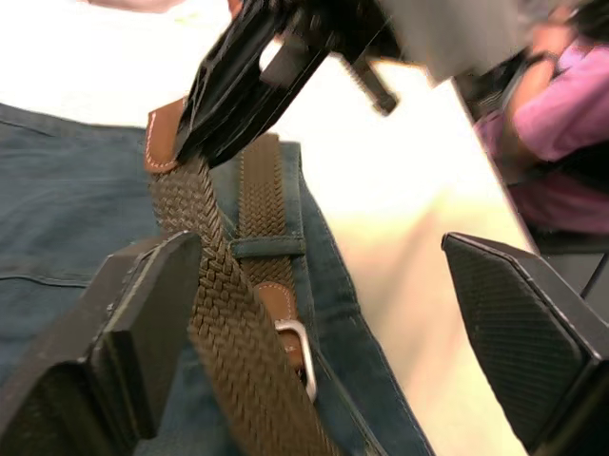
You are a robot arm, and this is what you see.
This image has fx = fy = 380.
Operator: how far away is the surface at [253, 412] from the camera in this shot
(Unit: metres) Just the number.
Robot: 0.145
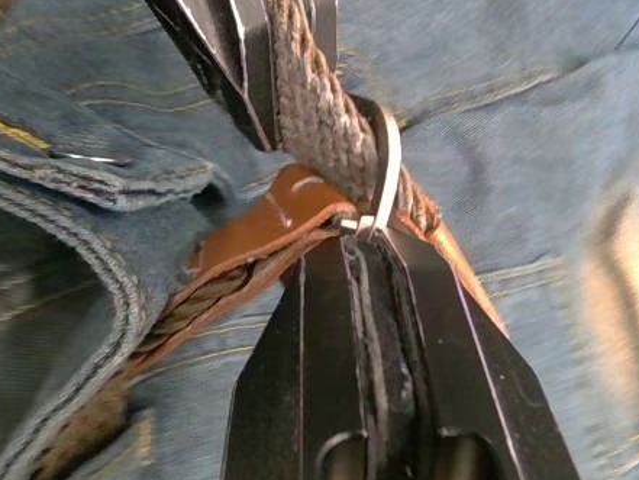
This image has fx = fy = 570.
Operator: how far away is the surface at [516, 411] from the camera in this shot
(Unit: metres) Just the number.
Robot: 0.062
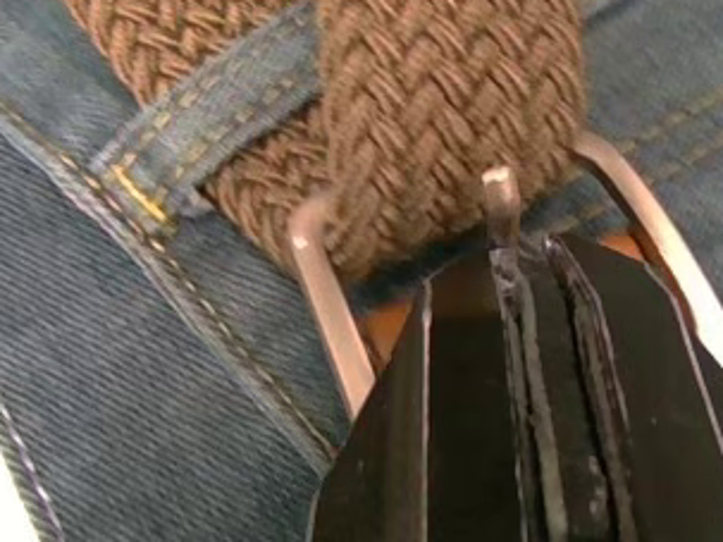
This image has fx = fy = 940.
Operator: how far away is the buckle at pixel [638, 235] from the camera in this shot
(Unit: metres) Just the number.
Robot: 0.089
